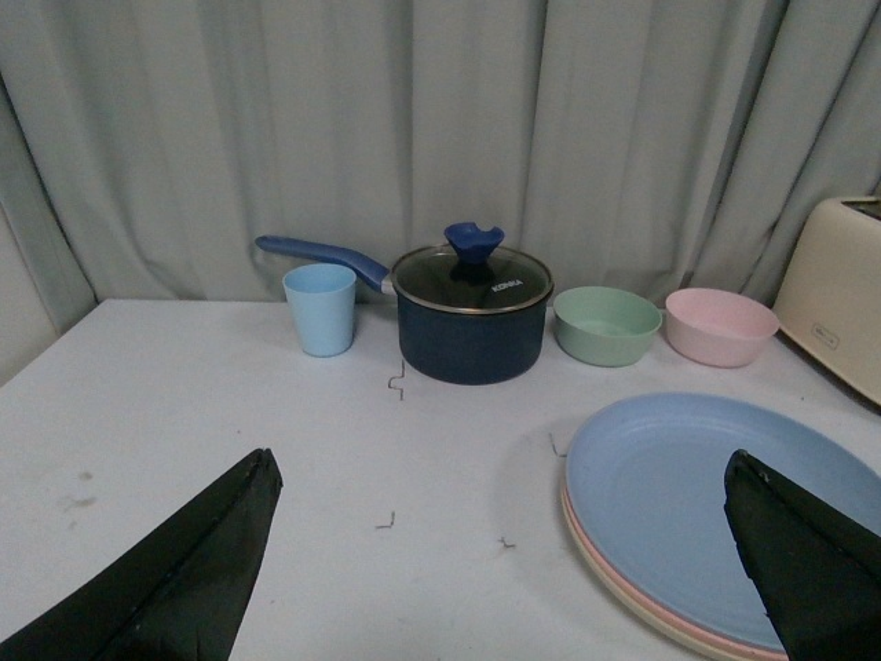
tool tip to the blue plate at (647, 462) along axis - 261 mm.
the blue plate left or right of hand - Right.
